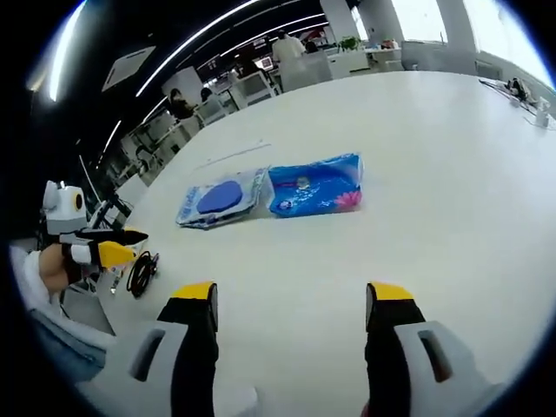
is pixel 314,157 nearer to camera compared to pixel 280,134 Yes.
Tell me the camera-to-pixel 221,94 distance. 2.868 m.
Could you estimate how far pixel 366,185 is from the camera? 0.237 m.
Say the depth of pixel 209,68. 2.638 m.
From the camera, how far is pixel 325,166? 0.252 m.
